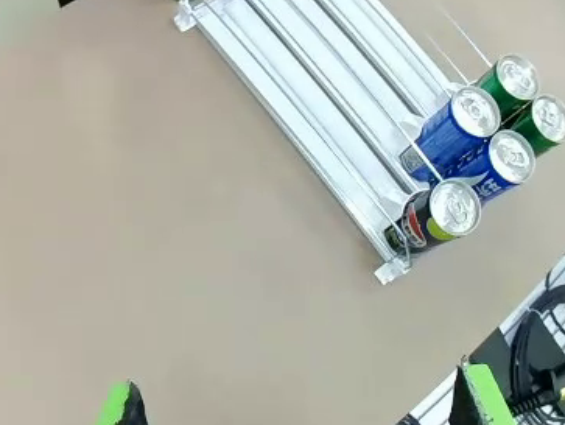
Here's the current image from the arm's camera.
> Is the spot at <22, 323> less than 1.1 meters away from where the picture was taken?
Yes.
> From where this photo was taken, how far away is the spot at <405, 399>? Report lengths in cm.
Roughly 56.6 centimeters.
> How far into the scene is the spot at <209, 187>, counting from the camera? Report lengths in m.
The camera is 0.582 meters from the spot at <209, 187>.
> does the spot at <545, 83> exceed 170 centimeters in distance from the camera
No.
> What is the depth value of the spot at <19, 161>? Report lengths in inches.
That's 21.6 inches.
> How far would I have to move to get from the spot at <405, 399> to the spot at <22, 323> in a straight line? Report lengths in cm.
It comes to 40.2 centimeters.
